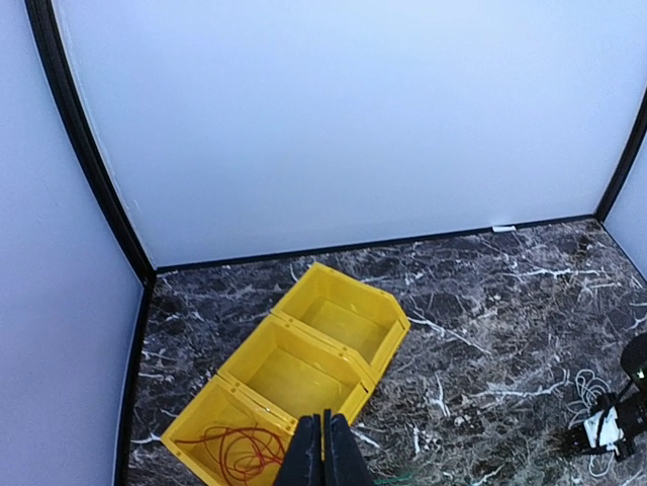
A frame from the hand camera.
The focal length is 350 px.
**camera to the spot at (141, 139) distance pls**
Around 501 mm

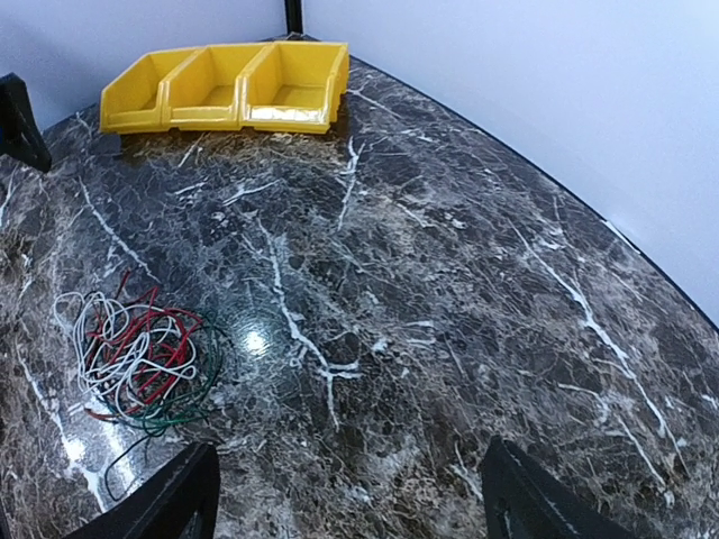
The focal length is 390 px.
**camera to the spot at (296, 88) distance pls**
Around 569 mm

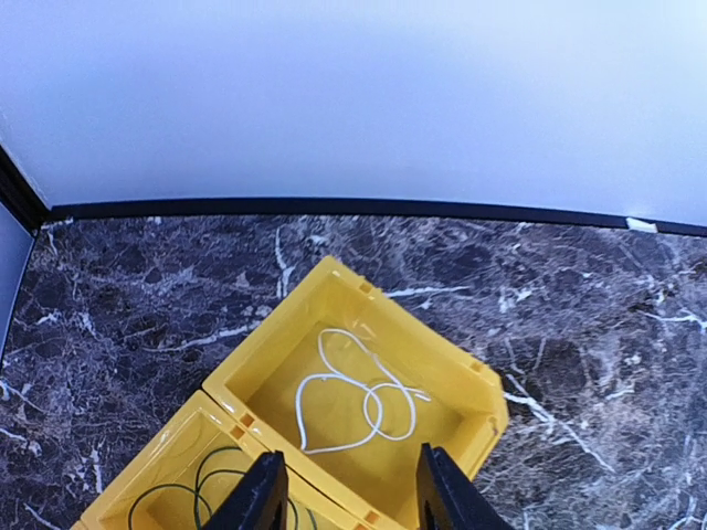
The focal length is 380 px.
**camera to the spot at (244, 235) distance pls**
Around 347 mm

